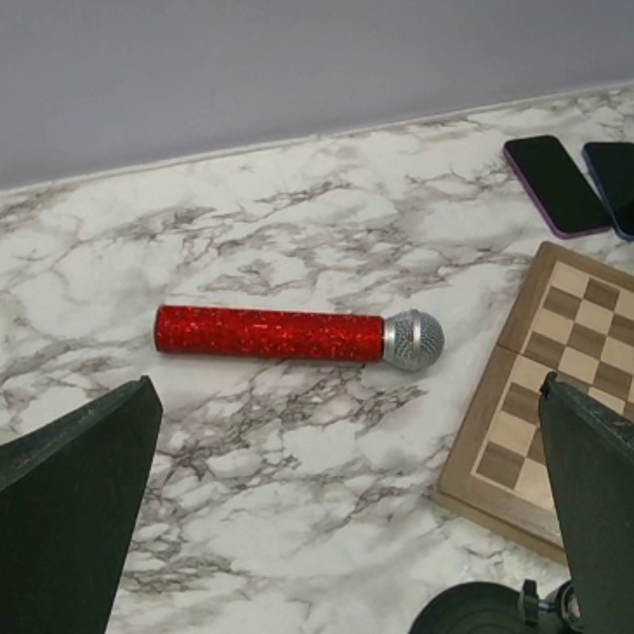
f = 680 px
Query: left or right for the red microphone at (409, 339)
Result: The answer is right.
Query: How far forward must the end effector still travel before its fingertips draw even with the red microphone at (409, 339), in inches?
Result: 10.0 in in the pointing direction.
